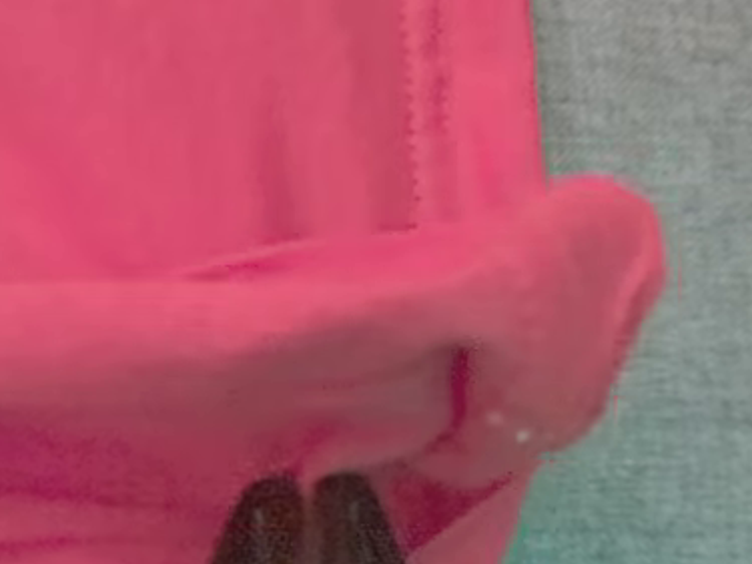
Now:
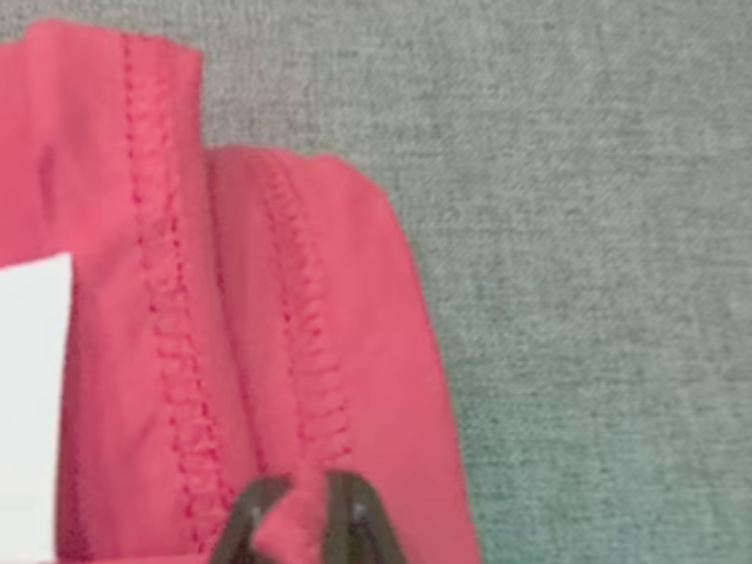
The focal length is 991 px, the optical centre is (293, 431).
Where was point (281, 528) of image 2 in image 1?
moved
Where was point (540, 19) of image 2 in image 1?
out of view
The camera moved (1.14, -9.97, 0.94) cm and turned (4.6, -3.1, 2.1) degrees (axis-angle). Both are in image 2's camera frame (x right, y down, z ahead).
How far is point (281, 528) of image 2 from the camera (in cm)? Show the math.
In image 1: it moved, so can't triangulate
Depth by eye: about 9.0 cm
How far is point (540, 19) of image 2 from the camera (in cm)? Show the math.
In image 1: out of view, so can't triangulate
Depth by eye: about 16.0 cm
